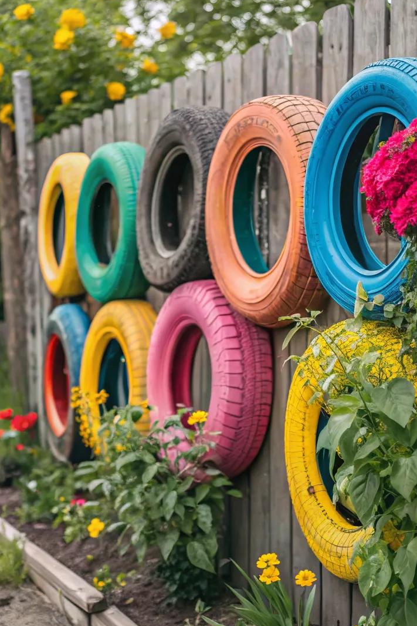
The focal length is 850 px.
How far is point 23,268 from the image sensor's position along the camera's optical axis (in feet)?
21.0

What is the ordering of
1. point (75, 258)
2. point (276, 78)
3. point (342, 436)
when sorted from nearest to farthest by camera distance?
point (342, 436), point (276, 78), point (75, 258)

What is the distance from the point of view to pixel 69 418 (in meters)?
4.97

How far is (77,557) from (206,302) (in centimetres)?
150

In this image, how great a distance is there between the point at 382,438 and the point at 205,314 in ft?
4.90

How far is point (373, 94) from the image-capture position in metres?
2.40

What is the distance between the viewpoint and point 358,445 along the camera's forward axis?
2.10m

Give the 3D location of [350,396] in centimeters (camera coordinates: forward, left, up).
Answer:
(207, -35, -20)

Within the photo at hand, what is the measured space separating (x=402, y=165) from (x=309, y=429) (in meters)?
1.16

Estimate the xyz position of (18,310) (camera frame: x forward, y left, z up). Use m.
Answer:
(6.41, 1.44, 0.02)

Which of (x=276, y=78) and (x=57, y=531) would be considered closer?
(x=276, y=78)

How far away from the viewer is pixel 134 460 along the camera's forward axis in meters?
3.34

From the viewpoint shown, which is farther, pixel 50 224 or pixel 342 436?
pixel 50 224

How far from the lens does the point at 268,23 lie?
5825mm

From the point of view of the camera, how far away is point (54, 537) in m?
4.39

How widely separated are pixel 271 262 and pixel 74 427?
2061 millimetres

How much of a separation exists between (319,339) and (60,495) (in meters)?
2.75

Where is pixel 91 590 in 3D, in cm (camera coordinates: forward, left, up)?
(347, 47, -112)

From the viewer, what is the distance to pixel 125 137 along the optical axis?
15.4 feet

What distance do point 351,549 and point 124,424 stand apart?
3.96 feet

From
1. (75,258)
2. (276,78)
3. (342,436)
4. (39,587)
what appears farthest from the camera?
(75,258)

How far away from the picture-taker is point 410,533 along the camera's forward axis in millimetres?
2012
